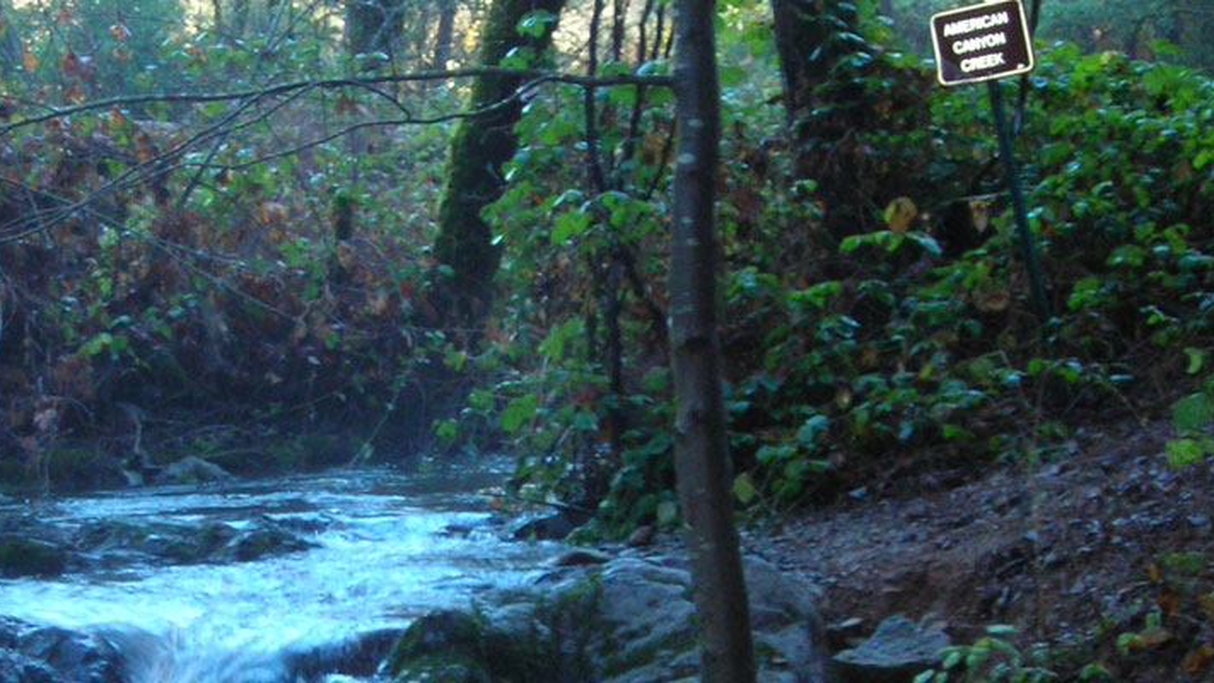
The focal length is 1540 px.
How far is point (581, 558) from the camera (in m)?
6.97
